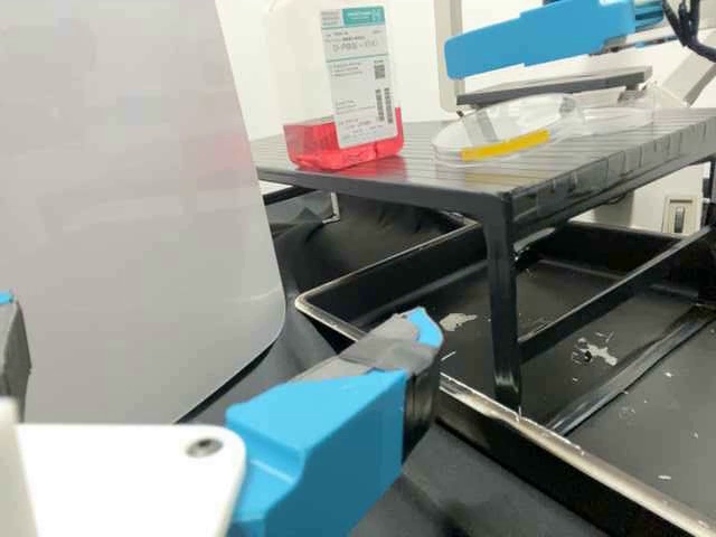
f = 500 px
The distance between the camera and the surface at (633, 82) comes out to 49.1 cm.
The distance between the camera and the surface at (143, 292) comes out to 31.9 cm.
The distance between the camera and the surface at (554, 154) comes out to 28.1 cm.
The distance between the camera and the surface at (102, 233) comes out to 29.5 cm.
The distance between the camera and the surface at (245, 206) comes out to 38.4 cm.
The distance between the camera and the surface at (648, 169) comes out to 28.0 cm.
